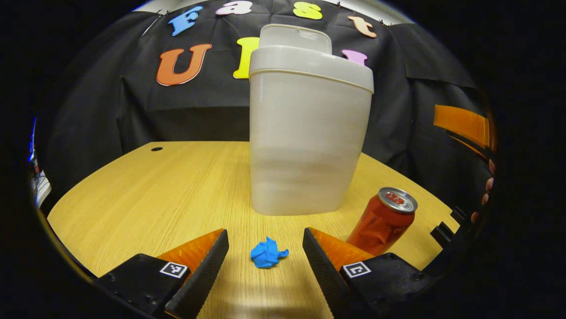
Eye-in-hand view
1. Would you say point 172,209 or the crumpled paper @ 267,253 is farther from the camera?
A. point 172,209
B. the crumpled paper @ 267,253
A.
2. Of point 353,270 and the bench @ 153,194, which sits deeper in the scene?
A. point 353,270
B. the bench @ 153,194
B.
3. farther from camera: point 308,184 or point 246,158?
A. point 308,184
B. point 246,158
B.
4. Let me know the depth of point 301,190.
A. 24.0 cm
B. 16.7 cm
C. 34.3 cm
D. 11.7 cm
A.
5. Work out how far point 303,106 is from the camera's viewpoint.
A. 34.0 cm
B. 61.1 cm
C. 18.9 cm
C.
